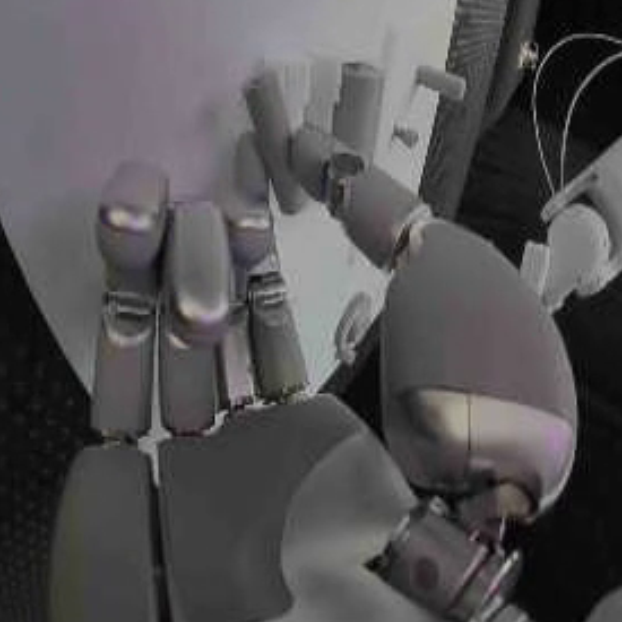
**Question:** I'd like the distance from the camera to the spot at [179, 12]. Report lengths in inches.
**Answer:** 2.9 inches

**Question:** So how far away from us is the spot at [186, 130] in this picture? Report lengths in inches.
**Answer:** 4.0 inches

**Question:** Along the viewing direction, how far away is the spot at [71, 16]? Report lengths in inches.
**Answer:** 2.0 inches

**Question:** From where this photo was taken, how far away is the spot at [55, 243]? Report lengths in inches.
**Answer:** 3.2 inches

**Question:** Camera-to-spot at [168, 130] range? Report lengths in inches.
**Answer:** 3.7 inches

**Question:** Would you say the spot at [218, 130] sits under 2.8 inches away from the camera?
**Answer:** No

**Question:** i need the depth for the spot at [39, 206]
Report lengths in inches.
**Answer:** 2.8 inches

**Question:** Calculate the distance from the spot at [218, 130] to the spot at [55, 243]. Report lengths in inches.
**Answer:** 2.9 inches

